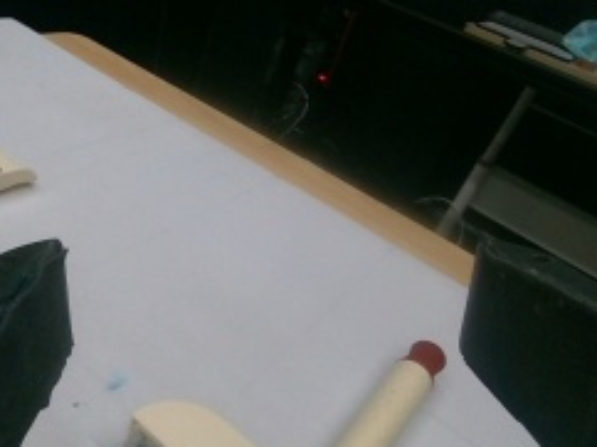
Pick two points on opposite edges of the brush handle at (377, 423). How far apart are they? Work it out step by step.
True span ≈ 2.0 cm
Opposite edges: (362, 412), (395, 436)
Span in the image = √((395 − 362)² + (436 − 412)²) = 41 px
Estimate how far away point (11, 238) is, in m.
0.330
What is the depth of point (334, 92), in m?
2.005
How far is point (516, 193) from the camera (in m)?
1.554
